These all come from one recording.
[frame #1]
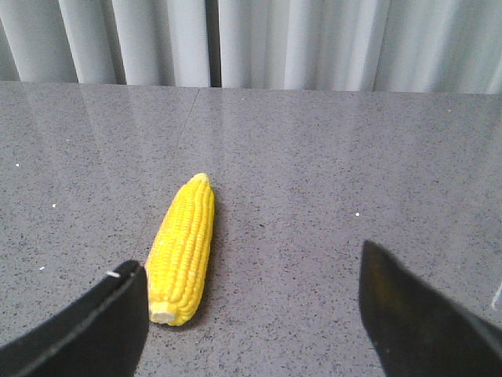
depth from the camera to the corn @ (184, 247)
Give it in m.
0.320 metres
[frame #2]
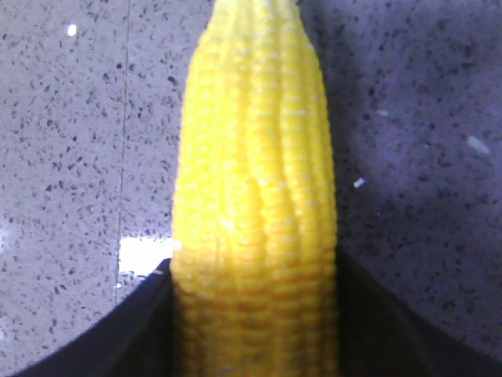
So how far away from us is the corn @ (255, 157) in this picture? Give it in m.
0.095 metres
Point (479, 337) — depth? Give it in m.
0.126 metres
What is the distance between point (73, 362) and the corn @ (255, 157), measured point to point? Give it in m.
0.056 metres
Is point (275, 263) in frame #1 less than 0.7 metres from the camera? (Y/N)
Y
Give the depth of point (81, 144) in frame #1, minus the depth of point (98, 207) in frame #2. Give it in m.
0.389 metres
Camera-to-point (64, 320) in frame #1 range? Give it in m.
0.081 metres
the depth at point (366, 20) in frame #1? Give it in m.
0.637 metres
